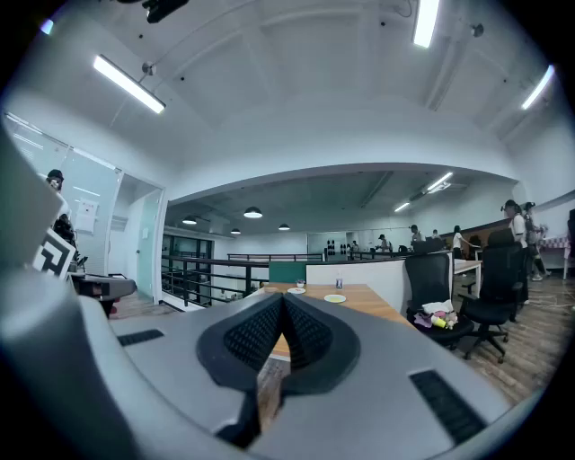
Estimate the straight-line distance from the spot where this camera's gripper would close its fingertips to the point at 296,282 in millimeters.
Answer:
1427

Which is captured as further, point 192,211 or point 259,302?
point 192,211

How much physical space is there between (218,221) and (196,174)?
13.537ft

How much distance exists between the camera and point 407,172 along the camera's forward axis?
3.238m

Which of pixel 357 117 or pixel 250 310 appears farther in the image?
pixel 357 117

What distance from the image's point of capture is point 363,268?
123.6 centimetres

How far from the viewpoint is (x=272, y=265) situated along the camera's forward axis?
1.552 meters

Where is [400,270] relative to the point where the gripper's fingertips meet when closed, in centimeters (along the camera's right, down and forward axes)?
(120.0, 40.8, 101.4)

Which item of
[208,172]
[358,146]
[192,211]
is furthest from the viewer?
[192,211]

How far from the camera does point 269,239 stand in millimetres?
6548

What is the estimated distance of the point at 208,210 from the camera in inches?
220.02

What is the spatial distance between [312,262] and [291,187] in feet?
11.226

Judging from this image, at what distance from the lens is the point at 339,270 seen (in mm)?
1295

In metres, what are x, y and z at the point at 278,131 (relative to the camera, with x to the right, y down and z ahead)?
(-0.107, -1.505, 1.875)

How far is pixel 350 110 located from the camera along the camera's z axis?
5.266 ft

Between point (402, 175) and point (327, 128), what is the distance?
142.73 inches

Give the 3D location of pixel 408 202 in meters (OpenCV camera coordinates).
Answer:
(5.387, -1.062, 4.681)

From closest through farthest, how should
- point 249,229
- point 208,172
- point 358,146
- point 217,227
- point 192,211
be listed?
point 358,146 → point 208,172 → point 192,211 → point 217,227 → point 249,229

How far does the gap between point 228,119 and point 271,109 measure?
934mm

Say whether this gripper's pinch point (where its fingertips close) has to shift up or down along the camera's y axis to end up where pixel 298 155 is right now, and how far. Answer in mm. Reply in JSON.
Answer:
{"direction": "up", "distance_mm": 1024}

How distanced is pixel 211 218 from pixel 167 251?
2.368 m

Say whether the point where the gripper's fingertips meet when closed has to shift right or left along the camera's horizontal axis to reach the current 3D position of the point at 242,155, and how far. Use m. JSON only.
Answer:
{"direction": "left", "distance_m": 0.703}

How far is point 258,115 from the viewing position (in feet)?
6.731

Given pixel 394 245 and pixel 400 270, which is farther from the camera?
pixel 394 245

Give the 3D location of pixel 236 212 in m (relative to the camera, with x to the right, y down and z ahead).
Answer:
(-2.328, -0.678, 6.180)

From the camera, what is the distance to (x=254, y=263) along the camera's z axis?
5.487ft

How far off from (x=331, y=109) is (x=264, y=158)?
1.372m
